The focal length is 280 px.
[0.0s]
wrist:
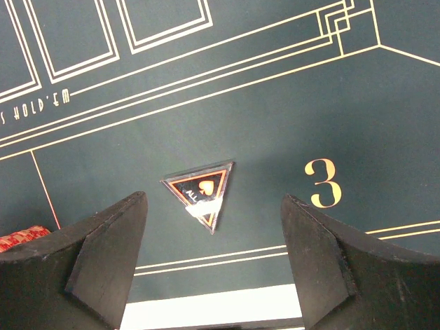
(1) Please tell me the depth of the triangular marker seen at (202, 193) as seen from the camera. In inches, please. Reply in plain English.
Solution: 10.1 in from the camera.
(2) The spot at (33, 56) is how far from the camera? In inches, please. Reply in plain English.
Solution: I'd estimate 10.6 in.
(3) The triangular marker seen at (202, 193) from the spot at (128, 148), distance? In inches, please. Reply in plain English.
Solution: Looks like 3.3 in.
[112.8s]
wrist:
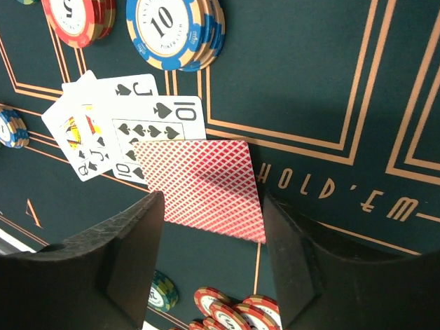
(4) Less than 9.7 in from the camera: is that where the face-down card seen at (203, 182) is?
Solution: Yes.
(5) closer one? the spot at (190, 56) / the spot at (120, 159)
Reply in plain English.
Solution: The spot at (190, 56) sits closer.
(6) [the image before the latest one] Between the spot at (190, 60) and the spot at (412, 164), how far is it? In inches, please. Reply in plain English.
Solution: About 8.0 in, straight-line.
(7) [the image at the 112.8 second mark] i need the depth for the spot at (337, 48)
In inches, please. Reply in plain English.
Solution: 4.0 in or so.
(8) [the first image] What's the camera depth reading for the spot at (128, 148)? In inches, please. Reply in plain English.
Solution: The camera is 10.5 in from the spot at (128, 148).
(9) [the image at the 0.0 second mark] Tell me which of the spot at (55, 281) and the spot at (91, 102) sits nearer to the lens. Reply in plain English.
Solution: The spot at (55, 281) is nearer the lens.
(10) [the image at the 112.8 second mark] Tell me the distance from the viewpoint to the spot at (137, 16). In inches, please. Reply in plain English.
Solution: That's 4.7 in.
